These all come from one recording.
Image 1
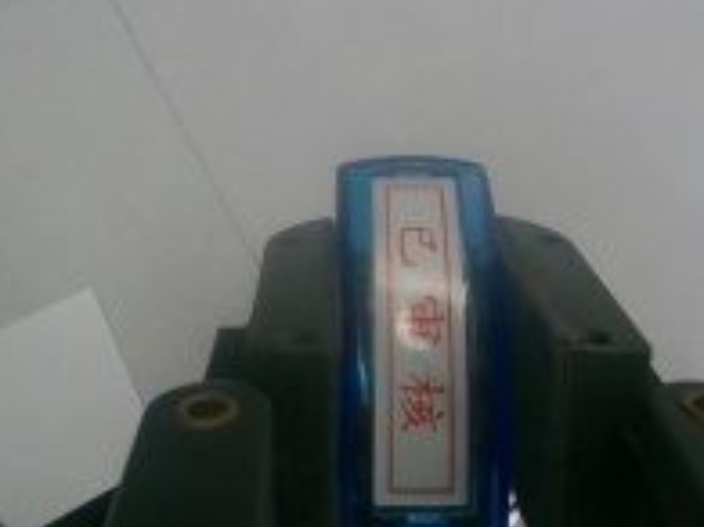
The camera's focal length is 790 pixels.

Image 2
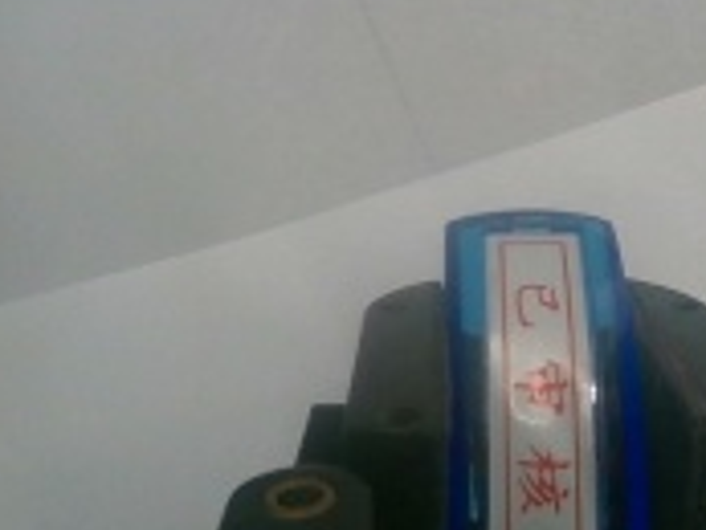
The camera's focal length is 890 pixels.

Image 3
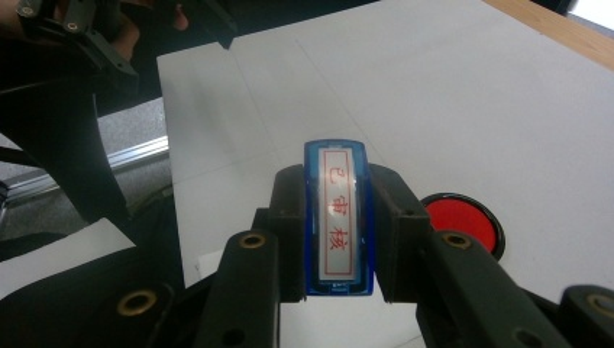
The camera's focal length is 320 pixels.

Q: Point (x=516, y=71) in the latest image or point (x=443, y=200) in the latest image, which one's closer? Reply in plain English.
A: Point (x=443, y=200) in the latest image is in front.
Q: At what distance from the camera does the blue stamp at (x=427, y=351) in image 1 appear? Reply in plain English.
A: 4in, roughly.
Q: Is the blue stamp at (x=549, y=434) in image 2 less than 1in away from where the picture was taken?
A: no
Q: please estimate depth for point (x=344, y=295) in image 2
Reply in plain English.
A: Somewhere near 6in.
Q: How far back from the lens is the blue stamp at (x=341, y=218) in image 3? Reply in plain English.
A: 4in, roughly.
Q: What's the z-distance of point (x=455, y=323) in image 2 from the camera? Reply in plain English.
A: It's roughly 4in from the lens.
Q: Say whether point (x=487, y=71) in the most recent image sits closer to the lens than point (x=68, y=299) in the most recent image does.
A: no
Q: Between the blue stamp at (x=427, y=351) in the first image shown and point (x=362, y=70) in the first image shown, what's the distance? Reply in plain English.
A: Approximately 5in.
